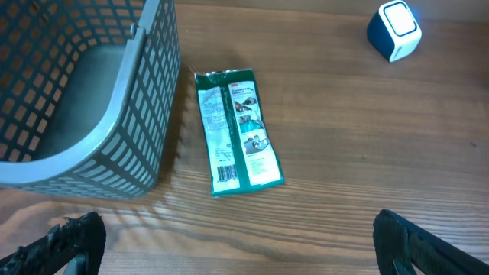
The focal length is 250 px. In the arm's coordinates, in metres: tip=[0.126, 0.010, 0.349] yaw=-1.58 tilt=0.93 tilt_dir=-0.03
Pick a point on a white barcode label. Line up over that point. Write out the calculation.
White barcode label: at (226, 171)
Spot straight below the gripper: (238, 255)
Error right in the picture ≈ -0.025 m
Error up in the picture ≈ 0.145 m
Picture right, in the arm's axes = (cos(yaw), sin(yaw)) = (cos(-1.58), sin(-1.58)) = (-0.009, -1.000)
Picture up, in the arm's axes = (-sin(yaw), cos(yaw)) = (1.000, -0.009)
Move = error right · picture right + error up · picture up = -0.025 · (-0.009, -1.000) + 0.145 · (1.000, -0.009) = (0.145, 0.024) m
New position = tip + move = (0.126, 0.010) + (0.145, 0.024) = (0.271, 0.034) m
Length of the move = √(0.145² + 0.024²) = 0.147 m
Lined up before moving (within 0.02 m)? 0.147 ≥ 0.02, so no
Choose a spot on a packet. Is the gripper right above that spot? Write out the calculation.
Packet: at (243, 161)
Spot straight below the gripper: (238, 255)
Error right in the picture ≈ 0.006 m
Error up in the picture ≈ 0.166 m
Picture right, in the arm's axes = (cos(yaw), sin(yaw)) = (cos(-1.58), sin(-1.58)) = (-0.009, -1.000)
Picture up, in the arm's axes = (-sin(yaw), cos(yaw)) = (1.000, -0.009)
Move = error right · picture right + error up · picture up = 0.006 · (-0.009, -1.000) + 0.166 · (1.000, -0.009) = (0.166, -0.007) m
New position = tip + move = (0.126, 0.010) + (0.166, -0.007) = (0.292, 0.003) m
Length of the move = √(0.166² + (-0.007)²) = 0.166 m
Lined up (within 0.02 m)? 0.166 ≥ 0.02, so no
